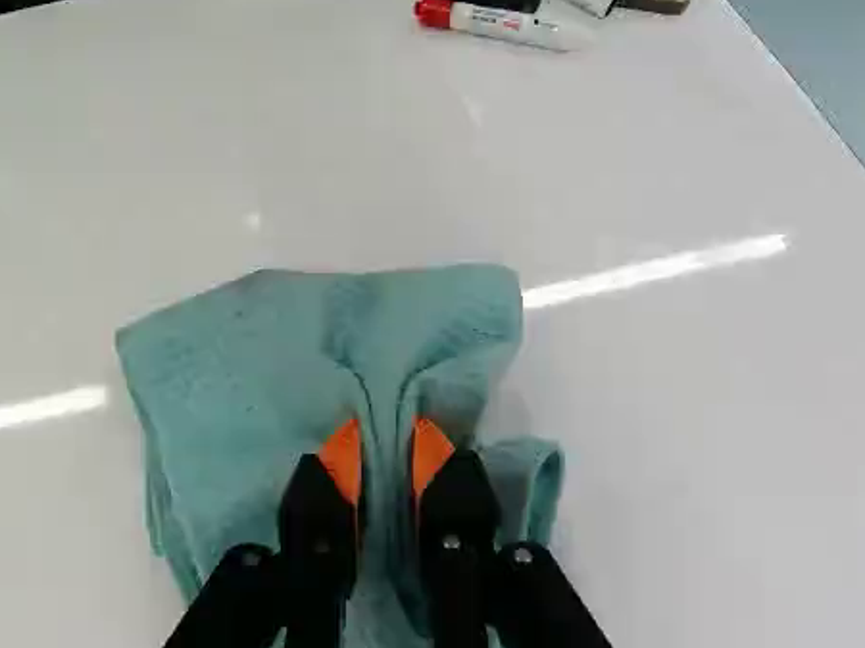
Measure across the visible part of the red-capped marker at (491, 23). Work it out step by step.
True span ≈ 13.4 cm
Edges: (414, 8), (587, 42)
Span in pixels = √((587 − 414)² + (42 − 8)²) = 176 px
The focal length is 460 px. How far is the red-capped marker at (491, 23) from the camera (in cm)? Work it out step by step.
Depth = focal length × true span ÷ span in pixels = 460 × 13.4 ÷ 176 = 35.0 cm
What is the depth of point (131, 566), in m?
0.22
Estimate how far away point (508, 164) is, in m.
0.30
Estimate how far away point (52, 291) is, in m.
0.27
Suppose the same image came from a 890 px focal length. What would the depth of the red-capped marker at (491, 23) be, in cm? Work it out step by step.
Depth = focal length × true span ÷ span in pixels = 890 × 13.4 ÷ 176 = 67.8 cm
